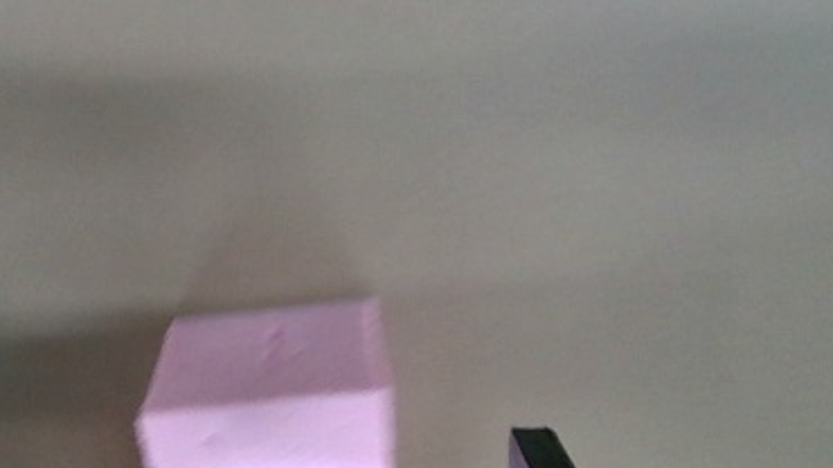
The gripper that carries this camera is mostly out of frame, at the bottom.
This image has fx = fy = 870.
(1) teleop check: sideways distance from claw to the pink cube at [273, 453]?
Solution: right by 0.2 cm
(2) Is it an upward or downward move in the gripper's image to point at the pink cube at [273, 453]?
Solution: down
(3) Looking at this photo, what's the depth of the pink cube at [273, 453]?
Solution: roughly 21.4 cm
